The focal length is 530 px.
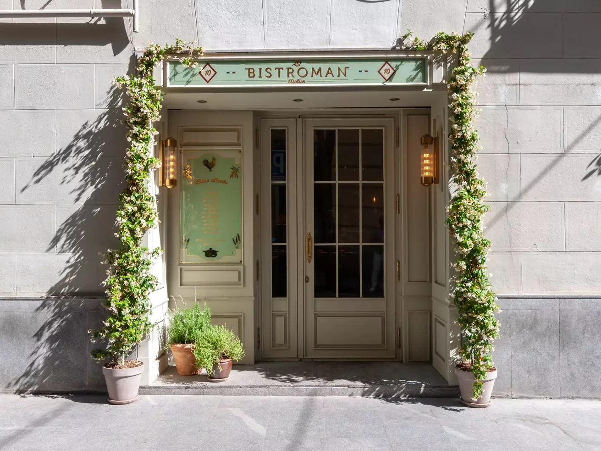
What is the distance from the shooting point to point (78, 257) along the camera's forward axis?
17.9 ft

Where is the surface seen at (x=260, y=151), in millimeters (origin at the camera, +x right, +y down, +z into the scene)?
(-481, -885, 6345)

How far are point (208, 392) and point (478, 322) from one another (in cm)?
272

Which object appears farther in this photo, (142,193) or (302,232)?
(302,232)

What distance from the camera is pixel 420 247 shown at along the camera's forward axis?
6.20m

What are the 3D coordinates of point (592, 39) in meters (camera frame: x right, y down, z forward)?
(2.91, -1.85, 5.33)

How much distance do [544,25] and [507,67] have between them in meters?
0.55

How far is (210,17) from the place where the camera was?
542 cm

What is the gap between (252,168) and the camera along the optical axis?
618 centimetres

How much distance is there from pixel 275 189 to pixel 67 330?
2745 millimetres

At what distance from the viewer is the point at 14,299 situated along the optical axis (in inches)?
214

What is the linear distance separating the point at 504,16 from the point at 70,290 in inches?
205

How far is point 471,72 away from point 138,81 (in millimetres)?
3259

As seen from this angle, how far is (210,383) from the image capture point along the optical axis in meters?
5.38

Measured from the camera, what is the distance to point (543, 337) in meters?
5.31

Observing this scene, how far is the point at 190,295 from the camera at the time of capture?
6.20 m

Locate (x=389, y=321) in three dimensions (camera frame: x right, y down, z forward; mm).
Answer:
(1060, 1137, 6330)

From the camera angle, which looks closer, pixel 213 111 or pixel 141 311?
pixel 141 311

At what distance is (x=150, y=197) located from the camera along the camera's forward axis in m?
5.30

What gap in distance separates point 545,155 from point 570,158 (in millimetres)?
248
